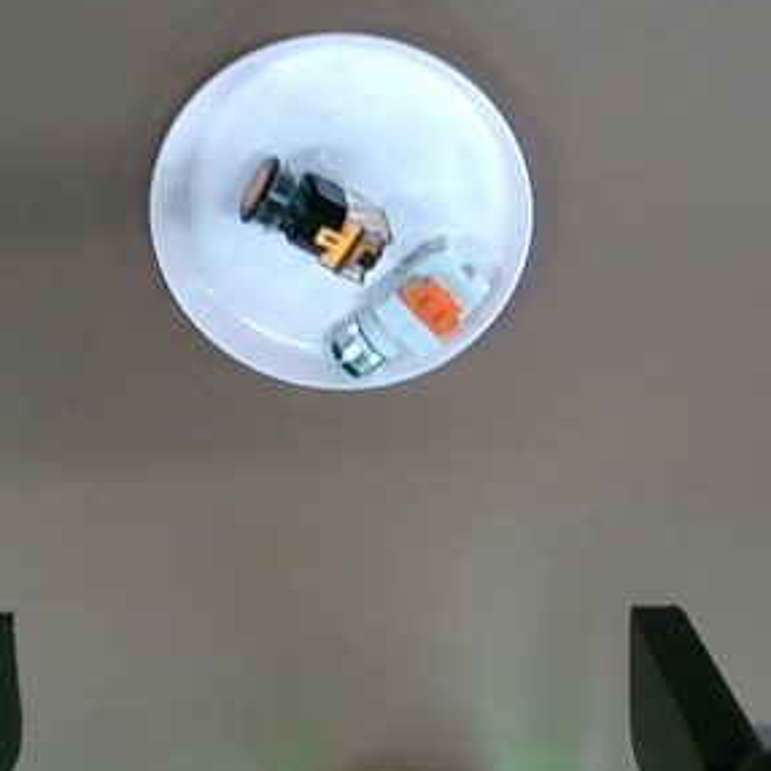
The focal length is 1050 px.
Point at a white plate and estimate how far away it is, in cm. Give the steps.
Pixel: (370, 111)
Edges: (152, 211), (532, 211)
Span in the image = 532 - 152 = 380 px
True span ≈ 18.4 cm
Distance = focal length * true span / span in the image = 1050 * 18.4 / 380 = 50.8 cm
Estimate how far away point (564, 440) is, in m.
0.58
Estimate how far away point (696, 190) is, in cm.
52.2
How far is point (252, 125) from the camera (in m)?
0.49
